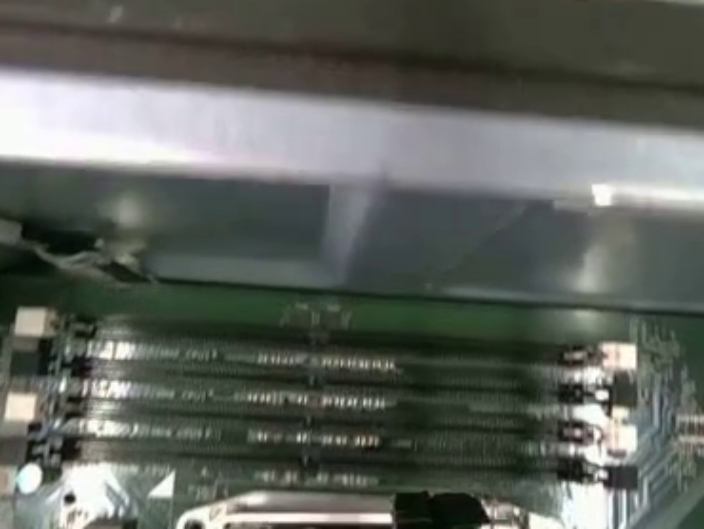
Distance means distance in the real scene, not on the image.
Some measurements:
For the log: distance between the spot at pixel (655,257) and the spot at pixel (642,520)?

The distance from the spot at pixel (655,257) to the spot at pixel (642,520) is 0.10 m.

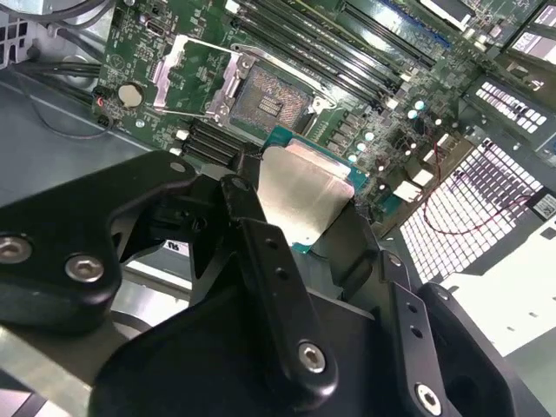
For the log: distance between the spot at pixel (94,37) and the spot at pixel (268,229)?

The distance from the spot at pixel (94,37) to the spot at pixel (268,229) is 0.30 m.

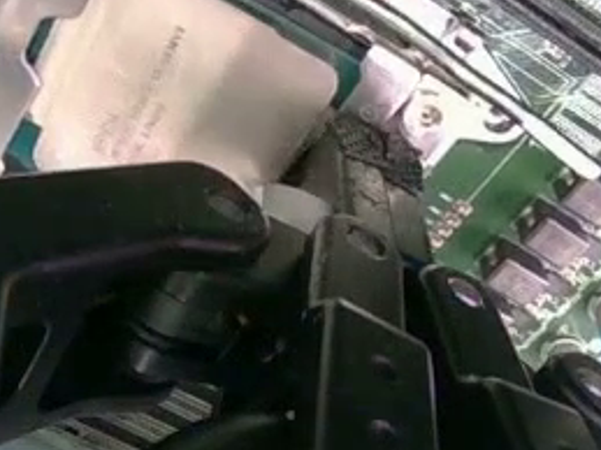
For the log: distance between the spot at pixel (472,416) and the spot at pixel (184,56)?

The distance from the spot at pixel (472,416) to the spot at pixel (184,56) is 0.08 m.

